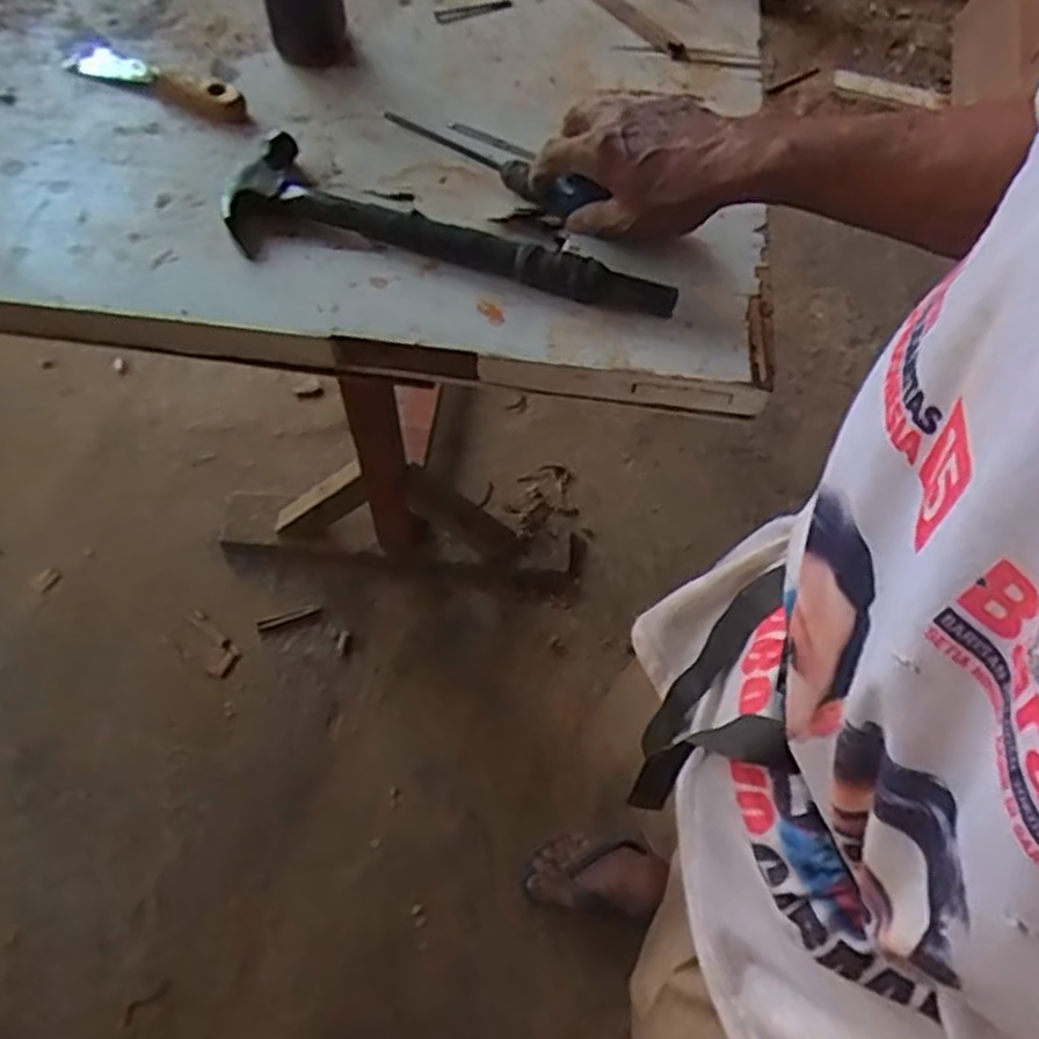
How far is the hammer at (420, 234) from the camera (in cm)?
59.8
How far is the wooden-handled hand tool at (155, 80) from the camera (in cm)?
69.0
